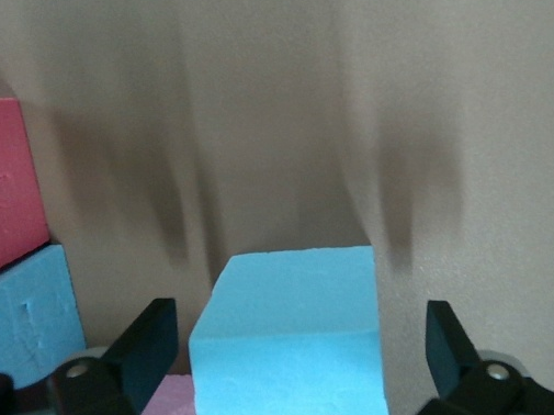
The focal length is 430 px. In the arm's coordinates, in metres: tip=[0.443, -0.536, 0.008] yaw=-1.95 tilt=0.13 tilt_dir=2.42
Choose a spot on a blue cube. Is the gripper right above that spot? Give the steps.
Blue cube: at (286, 335)
Going straight down, the gripper lands at: (301, 324)
Error right in the image ≈ 0.002 m
Error up in the image ≈ 0.025 m, ignoring height (the point only appears below the landing spot because of the viewpoint)
Image right, in the arm's axes = (cos(yaw), sin(yaw)) = (cos(-1.95), sin(-1.95)) = (-0.370, -0.929)
Image up, in the arm's axes = (-sin(yaw), cos(yaw)) = (0.929, -0.370)
Move = error right · image right + error up · image up = 0.002 · (-0.370, -0.929) + 0.025 · (0.929, -0.370) = (0.022, -0.011) m
Goal = tip + move = (0.443, -0.536) + (0.022, -0.011) = (0.465, -0.547) m
Length of the move = √(0.022² + (-0.011)²) = 0.025 m
Lined up (within 0.02 m)? 0.025 ≥ 0.02, so no
